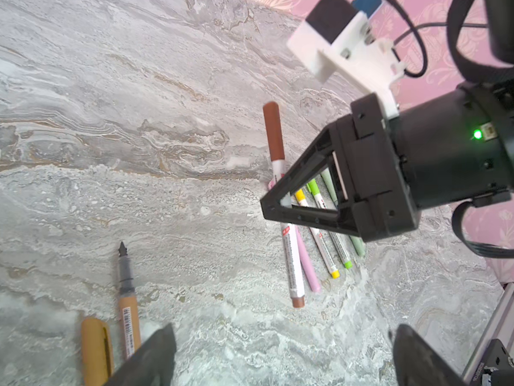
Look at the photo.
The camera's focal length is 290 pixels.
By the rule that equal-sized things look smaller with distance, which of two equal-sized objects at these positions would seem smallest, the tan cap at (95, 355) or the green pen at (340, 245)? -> The green pen
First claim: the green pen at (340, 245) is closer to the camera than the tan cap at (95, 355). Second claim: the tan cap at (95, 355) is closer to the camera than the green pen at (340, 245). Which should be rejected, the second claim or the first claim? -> The first claim
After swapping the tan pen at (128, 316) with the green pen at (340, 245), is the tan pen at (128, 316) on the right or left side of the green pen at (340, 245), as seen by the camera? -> Right
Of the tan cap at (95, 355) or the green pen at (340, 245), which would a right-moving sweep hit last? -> The green pen
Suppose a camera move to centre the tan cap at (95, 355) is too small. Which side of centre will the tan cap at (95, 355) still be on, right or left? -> Left
